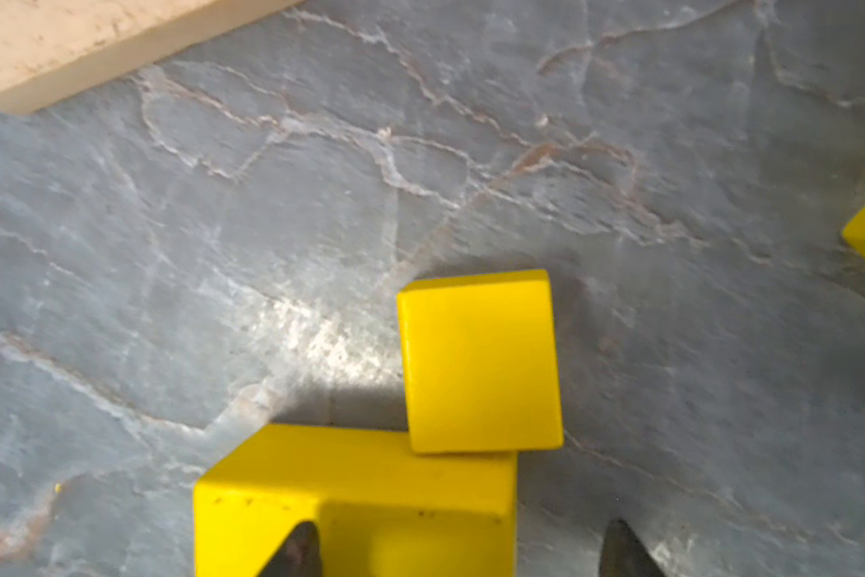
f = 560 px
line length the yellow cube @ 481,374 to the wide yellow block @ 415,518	2.6 cm
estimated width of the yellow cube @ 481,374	2.9 cm
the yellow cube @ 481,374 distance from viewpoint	10.4 cm
